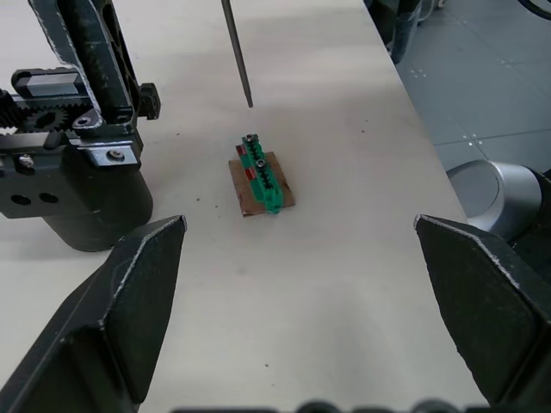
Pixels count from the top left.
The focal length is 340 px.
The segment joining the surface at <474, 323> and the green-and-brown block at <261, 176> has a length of 12 cm.
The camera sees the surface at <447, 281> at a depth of 8 cm.
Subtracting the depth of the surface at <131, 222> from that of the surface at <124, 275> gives -10 cm.
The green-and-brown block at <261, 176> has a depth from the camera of 17 cm.
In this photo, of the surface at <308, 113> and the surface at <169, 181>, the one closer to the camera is the surface at <169, 181>.
